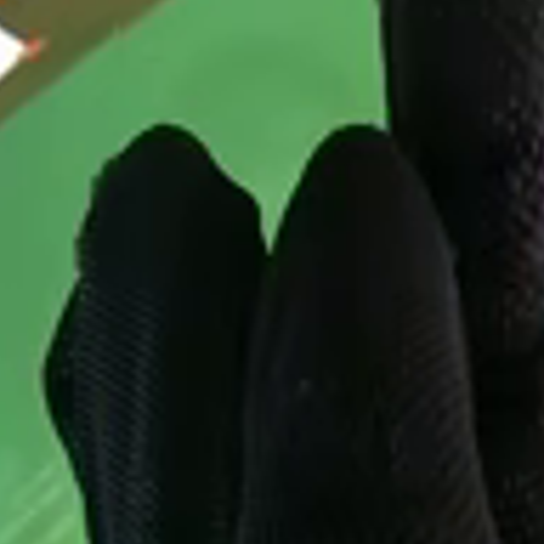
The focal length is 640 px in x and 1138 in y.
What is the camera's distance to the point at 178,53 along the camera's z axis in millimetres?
1174

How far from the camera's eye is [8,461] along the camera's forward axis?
1256 millimetres

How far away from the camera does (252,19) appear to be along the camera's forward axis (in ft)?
3.82

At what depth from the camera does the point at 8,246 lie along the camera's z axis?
4.015 ft

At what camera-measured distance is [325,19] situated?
1167mm

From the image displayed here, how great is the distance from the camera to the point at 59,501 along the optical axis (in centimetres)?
126.9

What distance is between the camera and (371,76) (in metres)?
1.18

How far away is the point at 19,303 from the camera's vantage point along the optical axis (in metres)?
1.23

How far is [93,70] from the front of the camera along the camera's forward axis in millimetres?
1187
